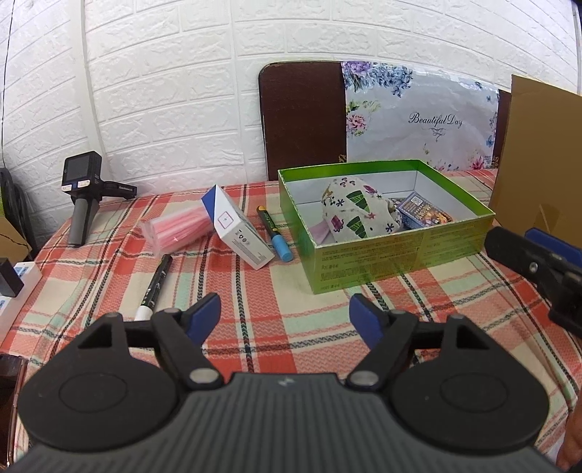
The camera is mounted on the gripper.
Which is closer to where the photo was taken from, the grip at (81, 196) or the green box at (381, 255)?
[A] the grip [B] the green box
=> [B] the green box
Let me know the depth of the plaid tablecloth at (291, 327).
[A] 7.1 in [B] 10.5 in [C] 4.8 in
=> [B] 10.5 in
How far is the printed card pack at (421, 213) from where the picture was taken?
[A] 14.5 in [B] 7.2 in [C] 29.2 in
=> [A] 14.5 in
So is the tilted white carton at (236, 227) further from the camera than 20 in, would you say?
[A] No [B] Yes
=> [A] No
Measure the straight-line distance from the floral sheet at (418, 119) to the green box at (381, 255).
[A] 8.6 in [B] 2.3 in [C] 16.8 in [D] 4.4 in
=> [C] 16.8 in
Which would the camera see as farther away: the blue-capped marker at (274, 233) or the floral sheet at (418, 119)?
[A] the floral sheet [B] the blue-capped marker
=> [A] the floral sheet
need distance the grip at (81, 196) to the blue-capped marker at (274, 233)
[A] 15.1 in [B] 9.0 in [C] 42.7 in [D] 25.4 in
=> [A] 15.1 in
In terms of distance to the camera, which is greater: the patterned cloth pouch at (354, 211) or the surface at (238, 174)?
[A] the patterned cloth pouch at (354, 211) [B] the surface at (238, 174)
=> [B] the surface at (238, 174)
